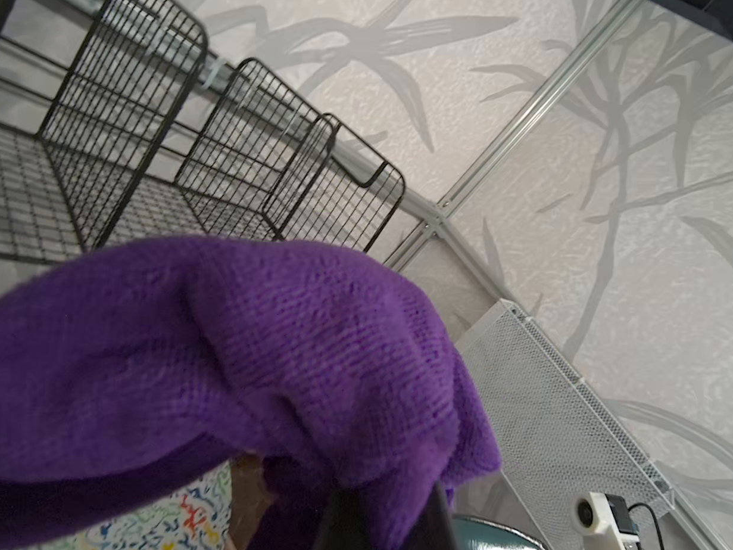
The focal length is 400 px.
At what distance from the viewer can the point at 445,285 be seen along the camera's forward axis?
2.846 ft

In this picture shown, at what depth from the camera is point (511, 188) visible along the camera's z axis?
0.810 m

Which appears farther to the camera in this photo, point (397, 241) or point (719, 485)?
point (397, 241)

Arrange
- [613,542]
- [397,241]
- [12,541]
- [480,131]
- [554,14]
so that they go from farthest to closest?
[397,241] → [480,131] → [554,14] → [613,542] → [12,541]

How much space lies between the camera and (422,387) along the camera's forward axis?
0.071m

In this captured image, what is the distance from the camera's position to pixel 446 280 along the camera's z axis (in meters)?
0.866

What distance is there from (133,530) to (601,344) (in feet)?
2.294

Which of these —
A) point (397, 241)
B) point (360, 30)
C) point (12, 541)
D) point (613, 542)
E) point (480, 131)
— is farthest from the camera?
point (397, 241)

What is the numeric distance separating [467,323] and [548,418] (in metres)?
0.217

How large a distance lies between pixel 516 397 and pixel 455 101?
20.15 inches

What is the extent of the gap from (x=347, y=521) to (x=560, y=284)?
76.3 cm

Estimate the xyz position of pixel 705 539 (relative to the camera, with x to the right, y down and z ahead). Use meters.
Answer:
(0.484, 0.350, 0.574)

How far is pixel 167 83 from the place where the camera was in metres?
0.408

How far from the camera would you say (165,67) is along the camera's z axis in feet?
1.272

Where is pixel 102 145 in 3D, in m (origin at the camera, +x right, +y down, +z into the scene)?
(-0.255, -0.119, 0.393)

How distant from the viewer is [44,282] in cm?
7.0

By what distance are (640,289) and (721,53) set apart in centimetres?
40.3

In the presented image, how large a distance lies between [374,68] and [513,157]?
40.6cm

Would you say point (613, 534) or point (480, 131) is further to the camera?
point (480, 131)

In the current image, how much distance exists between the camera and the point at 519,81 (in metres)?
0.722

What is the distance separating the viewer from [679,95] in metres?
0.655

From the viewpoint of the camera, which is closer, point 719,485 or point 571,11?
point 719,485

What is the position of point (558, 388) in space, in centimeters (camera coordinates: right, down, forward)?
(33.7, 18.4, 70.0)
